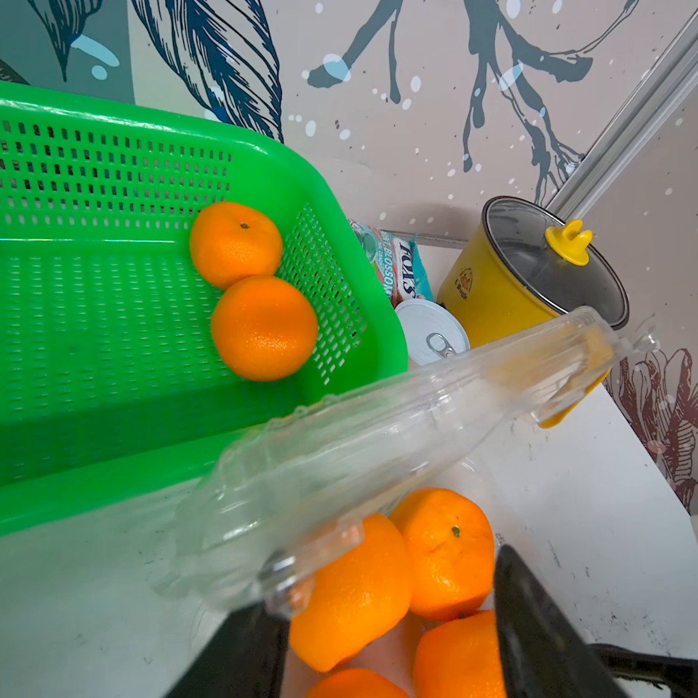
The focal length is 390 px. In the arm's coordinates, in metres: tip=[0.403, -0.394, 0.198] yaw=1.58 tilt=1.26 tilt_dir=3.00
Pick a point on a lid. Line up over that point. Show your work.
Lid: at (565, 284)
Spot straight below the gripper: (247, 658)
Gap right in the picture ≈ 0.190 m
Gap up in the picture ≈ 0.244 m
Picture right, in the arm's axes = (cos(yaw), sin(yaw)) = (cos(1.58), sin(1.58)) = (-0.009, 1.000)
Picture up, in the arm's axes = (-sin(yaw), cos(yaw)) = (-1.000, -0.009)
Move = gap right × picture right + gap up × picture up = 0.190 × (-0.009, 1.000) + 0.244 × (-1.000, -0.009) = (-0.246, 0.188) m
Goal = tip + move = (0.403, -0.394) + (-0.246, 0.188) = (0.157, -0.206) m
Distance to move = √((-0.246)² + 0.188²) = 0.310 m
Already lined up (within 0.02 m)? 0.310 ≥ 0.02, so no
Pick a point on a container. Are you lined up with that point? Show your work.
Container: at (515, 284)
Spot straight below the gripper: (247, 658)
Gap right in the picture ≈ 0.144 m
Gap up in the picture ≈ 0.237 m
Picture right, in the arm's axes = (cos(yaw), sin(yaw)) = (cos(1.58), sin(1.58)) = (-0.009, 1.000)
Picture up, in the arm's axes = (-sin(yaw), cos(yaw)) = (-1.000, -0.009)
Move = gap right × picture right + gap up × picture up = 0.144 × (-0.009, 1.000) + 0.237 × (-1.000, -0.009) = (-0.238, 0.142) m
Goal = tip + move = (0.403, -0.394) + (-0.238, 0.142) = (0.165, -0.252) m
Distance to move = √((-0.238)² + 0.142²) = 0.277 m
Lined up (within 0.02 m)? 0.277 ≥ 0.02, so no
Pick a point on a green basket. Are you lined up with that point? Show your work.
Green basket: at (64, 401)
Spot straight below the gripper: (247, 658)
Gap right in the picture ≈ -0.142 m
Gap up in the picture ≈ 0.114 m
Picture right, in the arm's axes = (cos(yaw), sin(yaw)) = (cos(1.58), sin(1.58)) = (-0.009, 1.000)
Picture up, in the arm's axes = (-sin(yaw), cos(yaw)) = (-1.000, -0.009)
Move = gap right × picture right + gap up × picture up = -0.142 × (-0.009, 1.000) + 0.114 × (-1.000, -0.009) = (-0.113, -0.143) m
Goal = tip + move = (0.403, -0.394) + (-0.113, -0.143) = (0.290, -0.537) m
Distance to move = √((-0.113)² + (-0.143)²) = 0.182 m
Lined up (within 0.02 m)? 0.182 ≥ 0.02, so no
